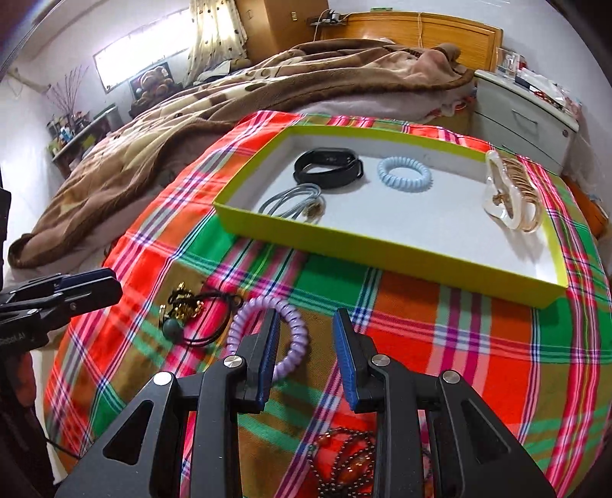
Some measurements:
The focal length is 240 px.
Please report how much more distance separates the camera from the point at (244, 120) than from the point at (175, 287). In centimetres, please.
19.8 centimeters
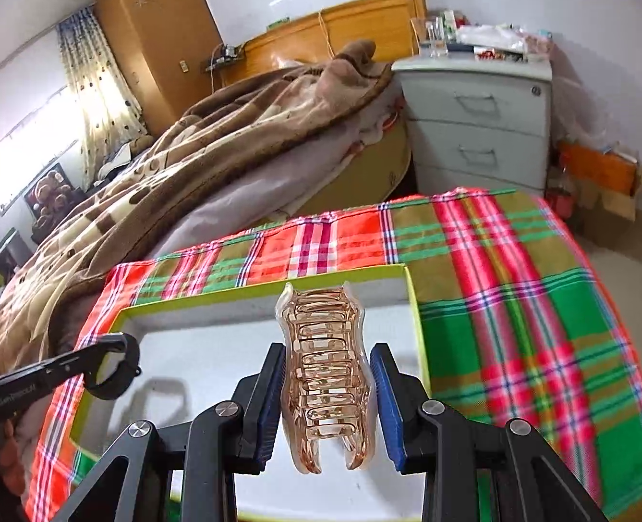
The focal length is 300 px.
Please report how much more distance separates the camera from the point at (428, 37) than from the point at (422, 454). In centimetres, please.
50.3 centimeters
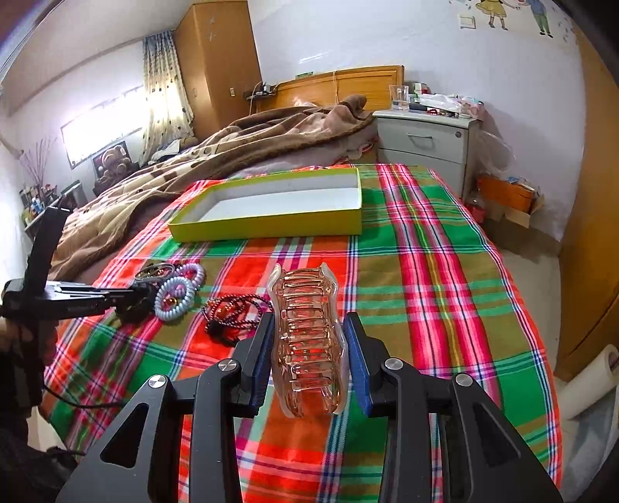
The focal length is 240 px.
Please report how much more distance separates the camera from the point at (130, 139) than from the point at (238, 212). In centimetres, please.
138.4 centimeters
